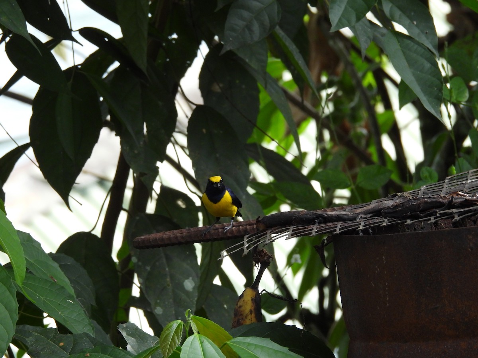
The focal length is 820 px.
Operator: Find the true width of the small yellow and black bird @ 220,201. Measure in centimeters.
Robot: My estimate is 5.4 centimeters.
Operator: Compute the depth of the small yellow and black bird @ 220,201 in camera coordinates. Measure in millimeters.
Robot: That's 1373 millimeters.
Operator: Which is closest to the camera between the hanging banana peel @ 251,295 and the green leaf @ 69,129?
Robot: the hanging banana peel
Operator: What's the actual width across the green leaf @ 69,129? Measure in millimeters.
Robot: Close to 111 millimeters.
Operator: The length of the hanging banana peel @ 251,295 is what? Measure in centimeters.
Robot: Approximately 10.1 centimeters.
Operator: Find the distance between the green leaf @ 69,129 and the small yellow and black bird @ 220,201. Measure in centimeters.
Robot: It comes to 27.5 centimeters.
